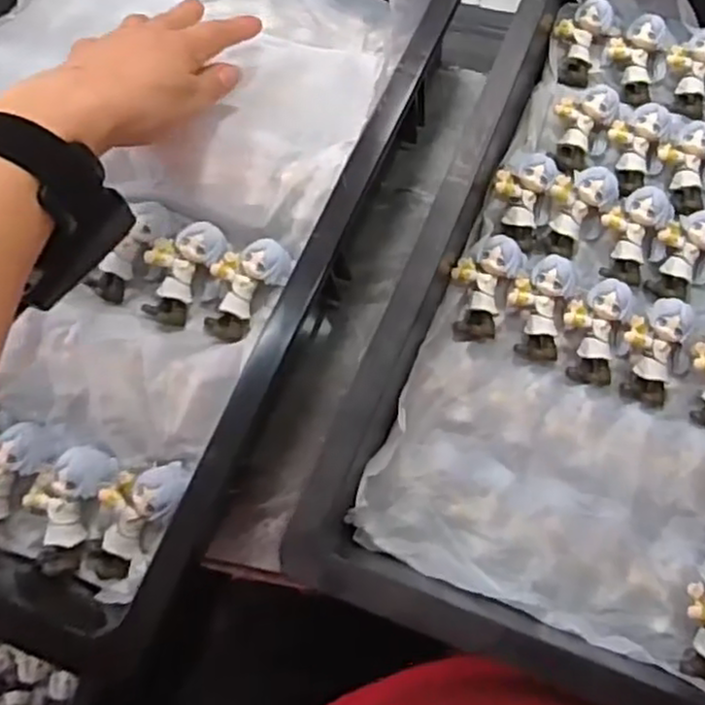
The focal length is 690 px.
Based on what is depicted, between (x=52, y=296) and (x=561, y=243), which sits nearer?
(x=52, y=296)

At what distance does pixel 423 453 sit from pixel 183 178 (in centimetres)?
22.1

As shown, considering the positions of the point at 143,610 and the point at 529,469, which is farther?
the point at 529,469

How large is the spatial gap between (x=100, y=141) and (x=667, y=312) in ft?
1.022

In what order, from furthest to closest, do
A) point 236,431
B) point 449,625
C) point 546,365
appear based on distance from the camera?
point 546,365
point 236,431
point 449,625

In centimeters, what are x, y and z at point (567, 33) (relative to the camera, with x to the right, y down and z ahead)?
(15.2, -22.6, 44.6)

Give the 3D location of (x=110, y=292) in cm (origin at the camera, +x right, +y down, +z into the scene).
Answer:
(-13.6, -3.8, 43.3)

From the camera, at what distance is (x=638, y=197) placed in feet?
1.310

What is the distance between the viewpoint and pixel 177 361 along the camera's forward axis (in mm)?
416

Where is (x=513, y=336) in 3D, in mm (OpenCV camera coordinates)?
(101, -11, 419)

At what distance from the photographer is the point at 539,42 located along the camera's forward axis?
1.479 feet

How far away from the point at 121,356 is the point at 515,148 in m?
0.272

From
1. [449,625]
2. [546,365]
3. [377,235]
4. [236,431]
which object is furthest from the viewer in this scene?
[377,235]

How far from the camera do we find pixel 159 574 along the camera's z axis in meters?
0.356

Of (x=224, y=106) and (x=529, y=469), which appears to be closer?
(x=529, y=469)

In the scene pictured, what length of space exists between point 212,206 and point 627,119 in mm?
275

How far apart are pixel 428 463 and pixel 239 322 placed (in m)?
0.138

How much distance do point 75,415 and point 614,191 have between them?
0.342 m

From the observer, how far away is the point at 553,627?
36.4 cm

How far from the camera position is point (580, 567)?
0.377 metres

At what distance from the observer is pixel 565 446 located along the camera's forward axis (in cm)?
39.7

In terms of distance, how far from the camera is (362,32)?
0.471m

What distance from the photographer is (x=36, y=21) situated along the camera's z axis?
481 millimetres
